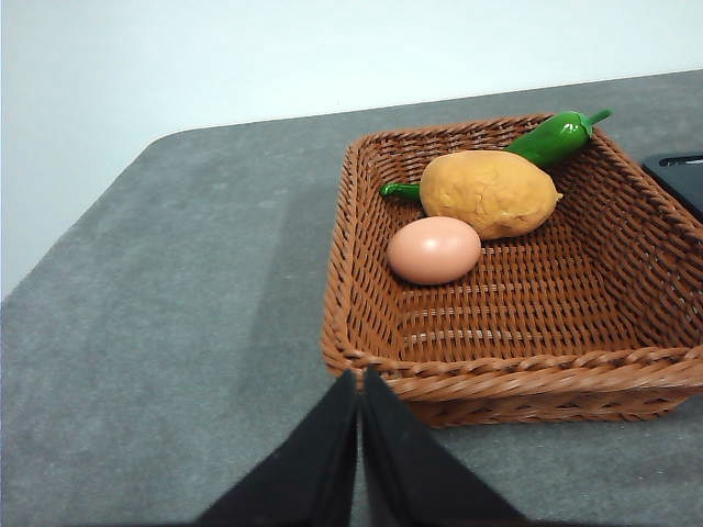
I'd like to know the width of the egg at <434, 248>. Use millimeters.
42

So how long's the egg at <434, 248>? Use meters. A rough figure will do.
0.06

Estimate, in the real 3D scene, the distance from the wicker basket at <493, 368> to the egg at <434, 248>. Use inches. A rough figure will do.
5

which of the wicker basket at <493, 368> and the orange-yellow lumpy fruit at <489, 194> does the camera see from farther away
orange-yellow lumpy fruit

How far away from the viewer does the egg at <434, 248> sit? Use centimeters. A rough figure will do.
31

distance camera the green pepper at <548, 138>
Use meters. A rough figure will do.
0.37

